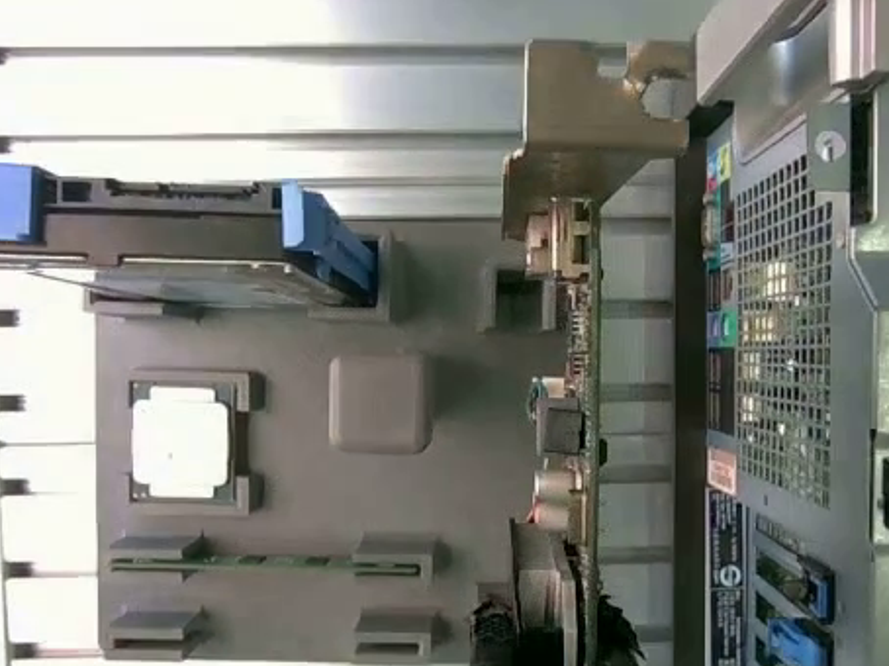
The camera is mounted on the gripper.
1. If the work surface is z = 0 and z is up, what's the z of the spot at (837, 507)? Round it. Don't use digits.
five inches
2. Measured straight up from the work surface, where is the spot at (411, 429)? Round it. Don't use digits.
five inches
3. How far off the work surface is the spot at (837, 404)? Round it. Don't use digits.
five inches
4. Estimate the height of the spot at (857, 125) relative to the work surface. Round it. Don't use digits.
five inches
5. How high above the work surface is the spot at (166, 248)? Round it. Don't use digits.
six inches
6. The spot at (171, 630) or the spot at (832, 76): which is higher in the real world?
the spot at (832, 76)
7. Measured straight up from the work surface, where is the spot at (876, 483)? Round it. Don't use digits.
six inches
